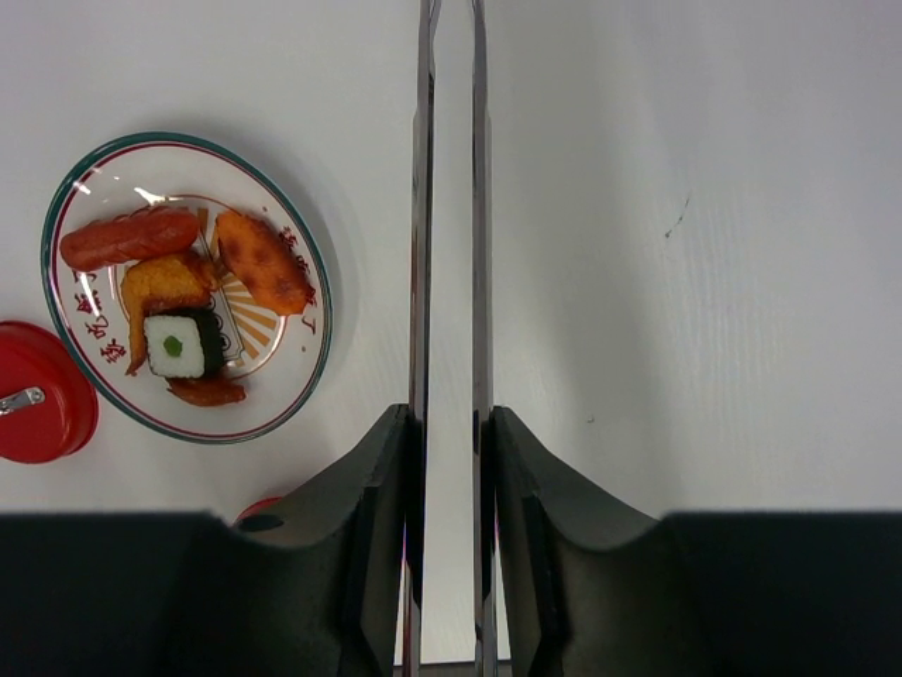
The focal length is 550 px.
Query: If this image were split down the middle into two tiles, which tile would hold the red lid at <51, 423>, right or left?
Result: Left.
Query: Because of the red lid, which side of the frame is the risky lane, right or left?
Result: Left.
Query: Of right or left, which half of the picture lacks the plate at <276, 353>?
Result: Right.
